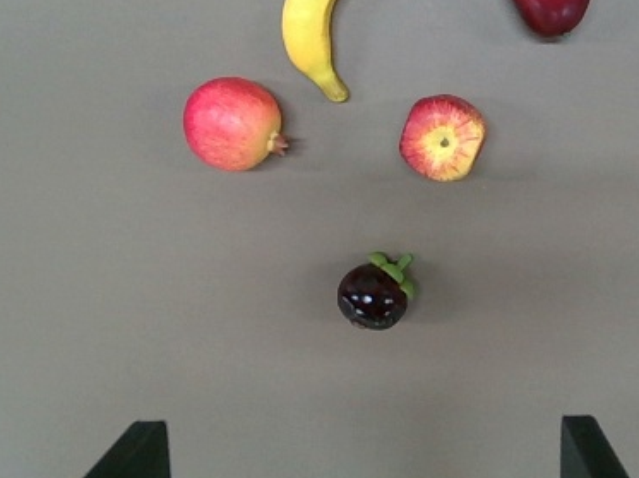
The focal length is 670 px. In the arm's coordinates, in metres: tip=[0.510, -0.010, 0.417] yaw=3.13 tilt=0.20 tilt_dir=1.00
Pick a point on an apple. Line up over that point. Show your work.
Apple: at (442, 137)
Spot straight below the gripper: (446, 144)
Gap right in the image ≈ -0.003 m
Gap up in the image ≈ 0.005 m
Image right, in the arm's axes = (cos(yaw), sin(yaw)) = (cos(3.13), sin(3.13)) = (-1.000, 0.012)
Image up, in the arm's axes = (-sin(yaw), cos(yaw)) = (-0.012, -1.000)
Move = gap right × image right + gap up × image up = -0.003 × (-1.000, 0.012) + 0.005 × (-0.012, -1.000) = (0.003, -0.005) m
Goal = tip + move = (0.510, -0.010) + (0.003, -0.005) = (0.513, -0.015) m
Distance to move = √(0.003² + (-0.005)²) = 0.006 m
Already lined up (within 0.02 m)? 0.006 < 0.02, so yes
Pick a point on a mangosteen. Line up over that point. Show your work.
Mangosteen: at (372, 295)
Spot straight below the gripper: (446, 144)
Gap right in the image ≈ -0.063 m
Gap up in the image ≈ -0.132 m
Image right, in the arm's axes = (cos(yaw), sin(yaw)) = (cos(3.13), sin(3.13)) = (-1.000, 0.012)
Image up, in the arm's axes = (-sin(yaw), cos(yaw)) = (-0.012, -1.000)
Move = gap right × image right + gap up × image up = -0.063 × (-1.000, 0.012) + (-0.132) × (-0.012, -1.000) = (0.065, 0.131) m
Goal = tip + move = (0.510, -0.010) + (0.065, 0.131) = (0.575, 0.121) m
Distance to move = √(0.065² + 0.131²) = 0.146 m
Already lined up (within 0.02 m)? 0.146 ≥ 0.02, so no
